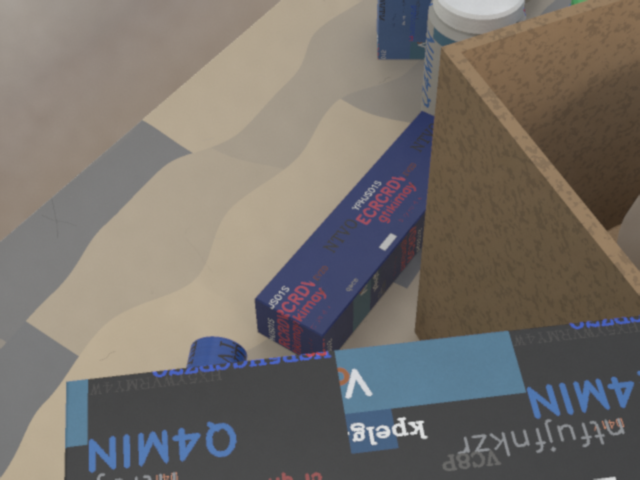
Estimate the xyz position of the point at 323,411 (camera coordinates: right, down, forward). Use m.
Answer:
(0.001, 0.043, 0.278)

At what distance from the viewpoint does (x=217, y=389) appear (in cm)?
28.2

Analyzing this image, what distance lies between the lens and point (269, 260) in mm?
694

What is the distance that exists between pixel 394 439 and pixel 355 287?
364mm

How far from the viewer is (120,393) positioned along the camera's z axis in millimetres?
282

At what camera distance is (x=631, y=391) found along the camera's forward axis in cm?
28.0

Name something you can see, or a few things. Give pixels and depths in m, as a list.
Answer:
- box (352, 251): 0.653 m

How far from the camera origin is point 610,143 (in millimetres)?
589

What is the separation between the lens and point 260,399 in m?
0.280

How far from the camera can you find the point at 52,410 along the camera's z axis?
627mm

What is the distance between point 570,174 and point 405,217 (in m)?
0.114

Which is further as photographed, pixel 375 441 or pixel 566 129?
pixel 566 129

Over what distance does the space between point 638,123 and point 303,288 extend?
20.6 cm

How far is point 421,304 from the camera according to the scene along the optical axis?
62.9 cm

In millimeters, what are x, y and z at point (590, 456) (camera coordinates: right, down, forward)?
(66, 53, 269)

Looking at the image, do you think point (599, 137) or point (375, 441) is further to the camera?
point (599, 137)

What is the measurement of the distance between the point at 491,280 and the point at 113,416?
0.918 ft

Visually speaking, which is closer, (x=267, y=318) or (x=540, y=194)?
(x=540, y=194)
